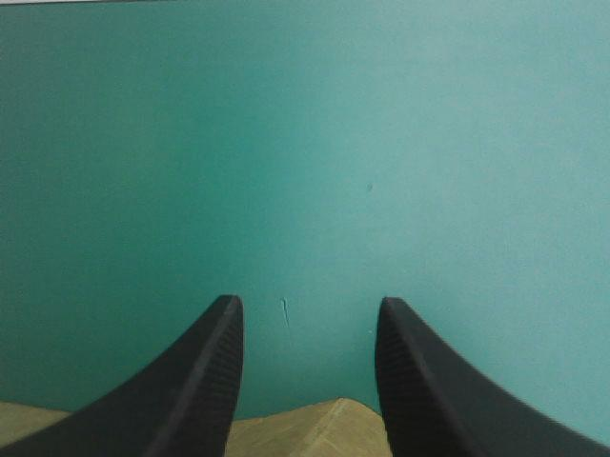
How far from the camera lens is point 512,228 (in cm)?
26.7

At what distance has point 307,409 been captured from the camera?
0.26 m

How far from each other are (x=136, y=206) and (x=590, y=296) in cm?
27.8

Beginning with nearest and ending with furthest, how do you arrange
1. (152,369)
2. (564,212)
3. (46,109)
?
(152,369) < (564,212) < (46,109)

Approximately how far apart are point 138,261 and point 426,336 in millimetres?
252

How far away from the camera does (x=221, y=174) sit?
31.5 cm

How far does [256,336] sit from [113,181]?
0.15 metres

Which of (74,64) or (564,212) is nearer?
(564,212)

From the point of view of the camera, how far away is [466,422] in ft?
0.23

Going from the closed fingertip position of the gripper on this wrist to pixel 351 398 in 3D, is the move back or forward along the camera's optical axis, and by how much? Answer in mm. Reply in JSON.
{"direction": "forward", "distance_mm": 139}

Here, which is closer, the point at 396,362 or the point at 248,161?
the point at 396,362

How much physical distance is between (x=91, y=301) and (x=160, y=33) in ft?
0.65

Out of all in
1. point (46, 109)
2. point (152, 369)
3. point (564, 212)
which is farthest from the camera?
point (46, 109)

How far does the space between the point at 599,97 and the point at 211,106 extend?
242 mm

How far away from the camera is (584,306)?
0.820 ft

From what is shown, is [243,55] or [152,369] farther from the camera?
[243,55]

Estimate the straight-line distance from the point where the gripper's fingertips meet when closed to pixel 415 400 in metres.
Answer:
0.04

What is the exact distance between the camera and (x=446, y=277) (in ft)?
0.88

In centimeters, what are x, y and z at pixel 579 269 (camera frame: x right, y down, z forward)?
(14.8, 3.4, 25.5)

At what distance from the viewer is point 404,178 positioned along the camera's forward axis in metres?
0.29

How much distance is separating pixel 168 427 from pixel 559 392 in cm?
24.0

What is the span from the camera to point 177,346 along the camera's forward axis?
92 millimetres

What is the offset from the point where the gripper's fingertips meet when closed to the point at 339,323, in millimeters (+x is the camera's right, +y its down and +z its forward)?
(19, 36, 152)

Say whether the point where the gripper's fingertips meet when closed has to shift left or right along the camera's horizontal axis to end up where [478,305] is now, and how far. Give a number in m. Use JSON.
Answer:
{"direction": "right", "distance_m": 0.095}

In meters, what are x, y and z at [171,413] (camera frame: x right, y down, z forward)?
(-0.019, 0.030, 0.069)

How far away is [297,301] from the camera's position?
0.28m

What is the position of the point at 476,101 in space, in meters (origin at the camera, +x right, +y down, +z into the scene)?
(0.105, -0.064, 0.289)
